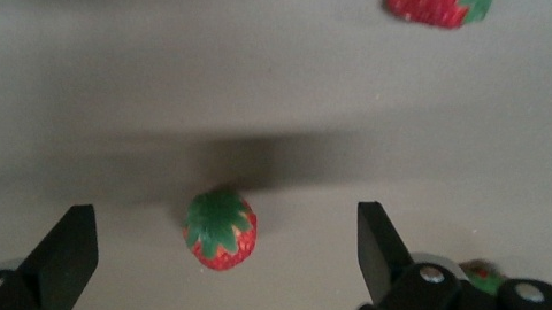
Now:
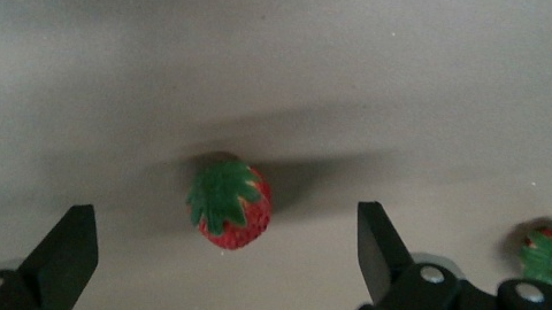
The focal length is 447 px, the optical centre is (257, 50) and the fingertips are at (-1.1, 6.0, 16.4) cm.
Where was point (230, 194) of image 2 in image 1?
[224, 222]
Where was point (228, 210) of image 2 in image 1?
[221, 237]
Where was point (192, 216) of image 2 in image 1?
[188, 238]
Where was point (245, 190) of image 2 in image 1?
[237, 219]
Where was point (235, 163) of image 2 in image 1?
[230, 195]
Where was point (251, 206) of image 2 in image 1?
[241, 234]
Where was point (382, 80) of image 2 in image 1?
[362, 134]
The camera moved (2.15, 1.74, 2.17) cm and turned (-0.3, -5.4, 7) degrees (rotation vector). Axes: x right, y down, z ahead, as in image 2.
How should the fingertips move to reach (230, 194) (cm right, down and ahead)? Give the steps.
Match in image 1: (224, 222)
Lens distortion: small
Without the rotation = (224, 222) rotated by (0.3, 5.4, -7) degrees = (287, 219)
Disparity in x = 287 - 230 = 57 px
Pixels from centre = 287 - 257 = 30 px
Depth = (focal length × move right - pixels from centre × move ahead) / disparity = (447 × 2.15 - 30 × 2.17) / 57 = (961.05 - 65.1) / 57 = 895.95 / 57 = 15.7 cm
Right of the camera = (x - centre x) × depth / focal length = (230 - 257) × 15.7 / 447 = -0.9 cm
Down from the camera = (y - centre y) × depth / focal length = (194 - 50) × 15.7 / 447 = 5.1 cm
Offset = (right, down, depth) - fingertips = (-0.9, 5.1, 15.7) - (-1.1, 6.0, 16.4) = (0.2, -0.9, -0.7) cm
Between the fingers? yes
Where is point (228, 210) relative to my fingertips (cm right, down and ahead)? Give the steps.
Match in image 1: (221, 237)
Lens distortion: small
Without the rotation = (221, 237) rotated by (0.3, 5.4, -7) degrees = (286, 235)
Disparity in x = 286 - 228 = 58 px
Pixels from centre = 286 - 257 = 29 px
Depth = (focal length × move right - pixels from centre × move ahead) / disparity = (447 × 2.15 - 29 × 2.17) / 58 = (961.05 - 62.93) / 58 = 898.12 / 58 = 15.5 cm
Right of the camera = (x - centre x) × depth / focal length = (228 - 257) × 15.5 / 447 = -1.0 cm
Down from the camera = (y - centre y) × depth / focal length = (210 - 50) × 15.5 / 447 = 5.5 cm
Offset = (right, down, depth) - fingertips = (-1.0, 5.5, 15.5) - (-1.1, 6.0, 16.4) = (0.1, -0.5, -0.9) cm
Between the fingers? yes
